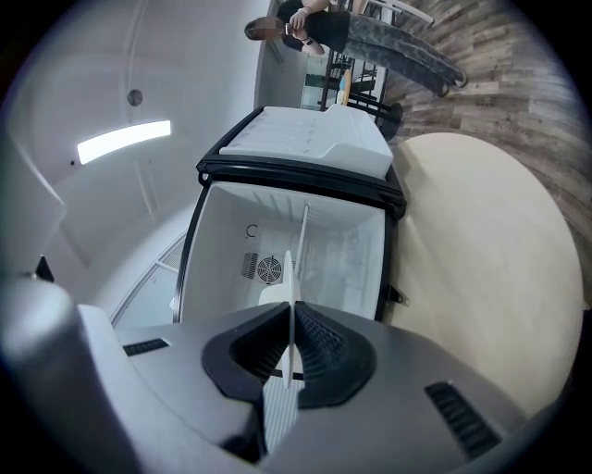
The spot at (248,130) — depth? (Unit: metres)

0.338 metres.

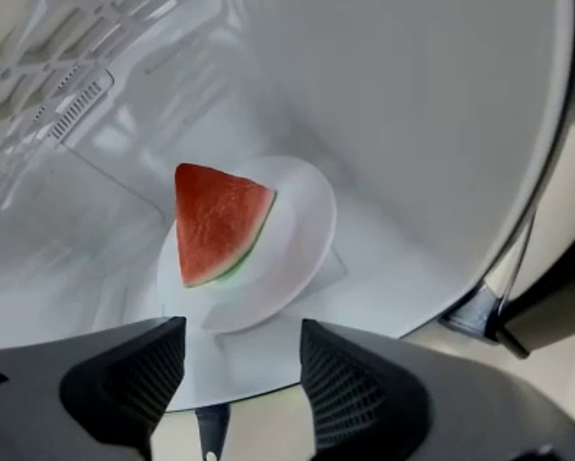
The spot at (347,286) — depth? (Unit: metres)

0.120 metres.

